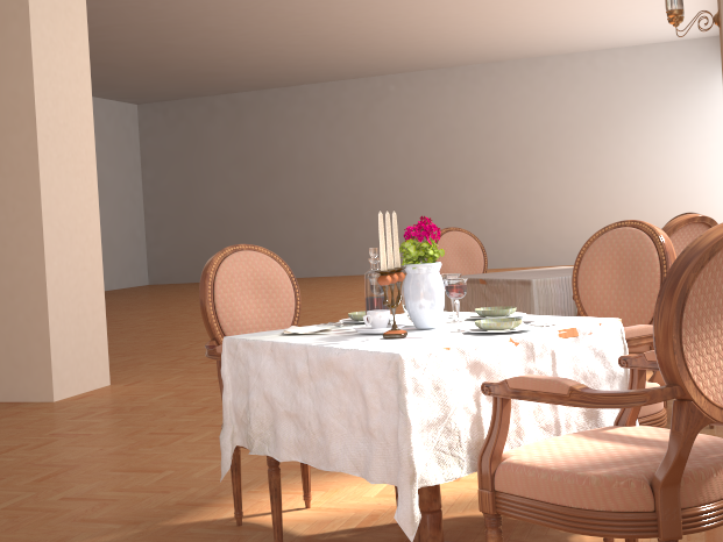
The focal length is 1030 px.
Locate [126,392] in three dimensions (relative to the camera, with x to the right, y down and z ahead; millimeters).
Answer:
(-1511, 781, 6593)

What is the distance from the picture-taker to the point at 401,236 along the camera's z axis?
820 inches

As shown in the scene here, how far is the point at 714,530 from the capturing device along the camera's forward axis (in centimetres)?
315

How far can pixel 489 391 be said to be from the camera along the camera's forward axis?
2308 mm

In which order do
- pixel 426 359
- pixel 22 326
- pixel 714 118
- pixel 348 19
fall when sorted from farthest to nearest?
pixel 714 118 > pixel 348 19 > pixel 22 326 > pixel 426 359

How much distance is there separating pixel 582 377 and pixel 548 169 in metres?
17.6

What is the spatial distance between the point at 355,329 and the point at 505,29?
14.7 meters

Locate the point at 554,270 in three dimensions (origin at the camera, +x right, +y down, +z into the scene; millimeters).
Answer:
(993, -5, 5393)

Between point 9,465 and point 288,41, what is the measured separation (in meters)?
12.5

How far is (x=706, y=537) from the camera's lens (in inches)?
122

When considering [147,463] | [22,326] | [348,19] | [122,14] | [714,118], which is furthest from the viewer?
[714,118]

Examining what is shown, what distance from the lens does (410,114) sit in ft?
67.6

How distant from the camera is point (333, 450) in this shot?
99.1 inches

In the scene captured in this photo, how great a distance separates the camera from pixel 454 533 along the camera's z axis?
3.25m

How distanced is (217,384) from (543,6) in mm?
10112

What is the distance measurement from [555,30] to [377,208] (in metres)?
5.51

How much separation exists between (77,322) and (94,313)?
0.71 feet

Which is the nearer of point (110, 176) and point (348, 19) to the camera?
point (348, 19)

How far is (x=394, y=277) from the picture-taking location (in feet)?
8.53

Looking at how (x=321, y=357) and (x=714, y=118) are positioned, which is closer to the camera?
(x=321, y=357)

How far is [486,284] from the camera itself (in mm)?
5066

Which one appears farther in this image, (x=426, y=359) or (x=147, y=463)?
(x=147, y=463)

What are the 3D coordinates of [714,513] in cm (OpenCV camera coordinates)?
(71, 49, 215)
